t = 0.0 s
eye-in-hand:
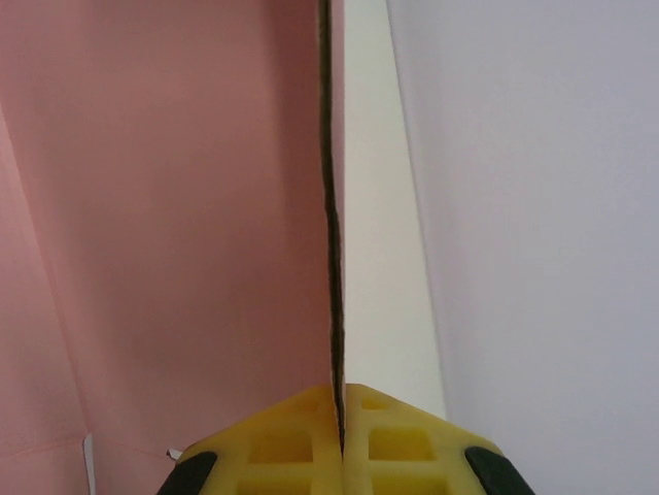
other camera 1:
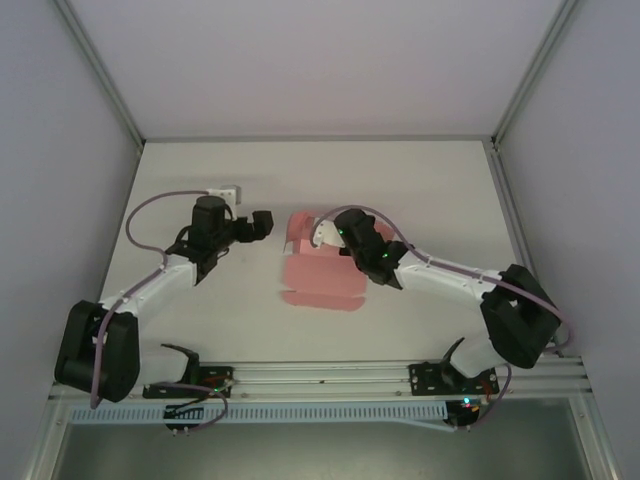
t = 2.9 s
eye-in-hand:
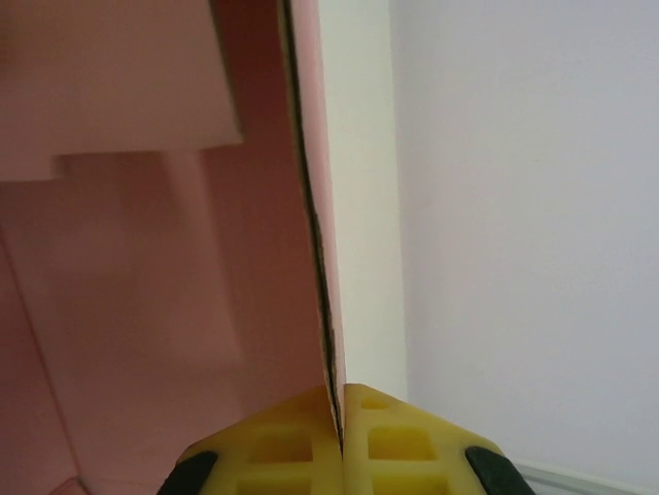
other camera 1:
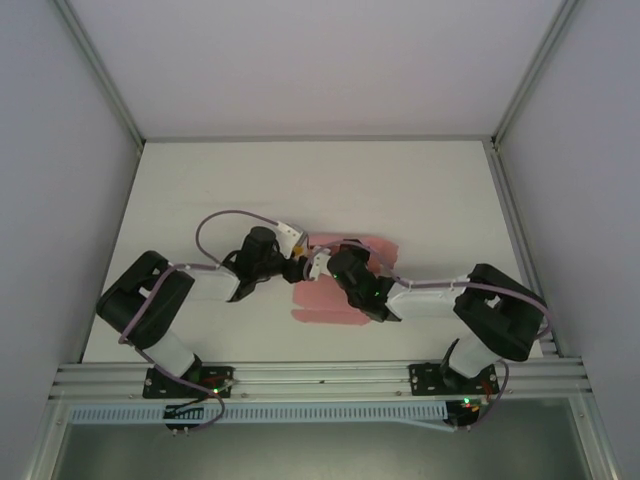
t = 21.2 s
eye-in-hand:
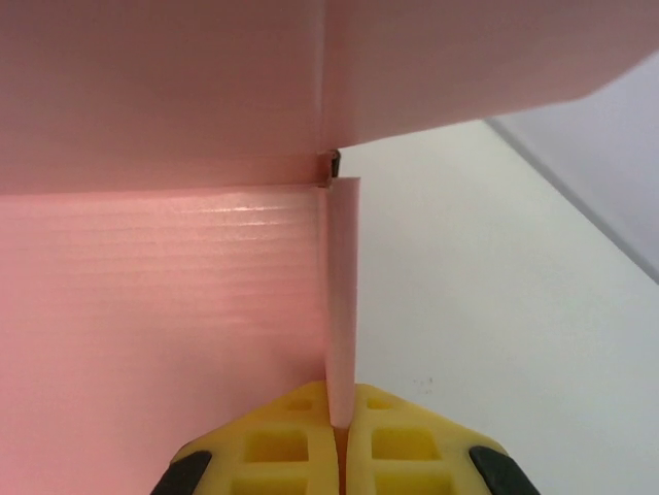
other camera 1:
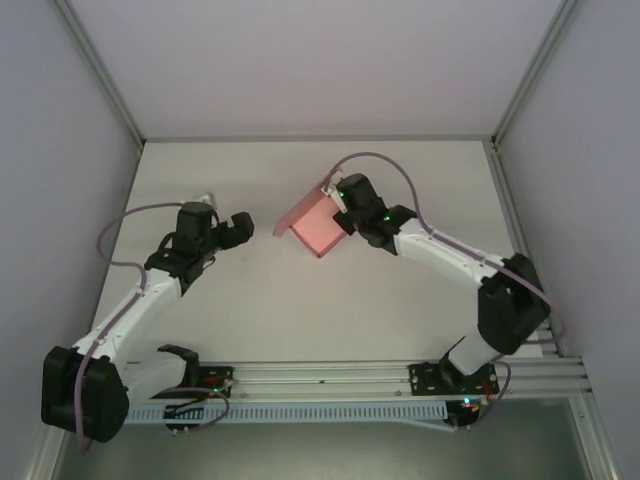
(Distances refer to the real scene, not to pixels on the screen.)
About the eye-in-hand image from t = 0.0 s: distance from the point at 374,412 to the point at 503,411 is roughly 53.2 centimeters
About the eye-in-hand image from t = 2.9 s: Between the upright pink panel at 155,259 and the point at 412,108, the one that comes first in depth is the upright pink panel at 155,259.
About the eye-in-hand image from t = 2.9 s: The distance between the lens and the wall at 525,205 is 46.8 centimeters.
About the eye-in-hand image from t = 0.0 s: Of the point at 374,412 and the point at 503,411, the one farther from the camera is the point at 503,411.
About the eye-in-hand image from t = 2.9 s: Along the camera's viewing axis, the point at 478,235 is 50.2 centimeters out.
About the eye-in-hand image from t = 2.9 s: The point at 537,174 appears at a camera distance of 45.1 centimeters.
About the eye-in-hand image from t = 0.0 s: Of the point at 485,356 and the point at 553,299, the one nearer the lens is the point at 553,299.
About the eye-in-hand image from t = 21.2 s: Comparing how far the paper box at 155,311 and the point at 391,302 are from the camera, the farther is the point at 391,302.
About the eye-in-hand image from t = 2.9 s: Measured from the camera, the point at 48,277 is 13.3 centimeters away.
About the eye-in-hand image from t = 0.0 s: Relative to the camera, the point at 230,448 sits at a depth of 6.5 centimeters.
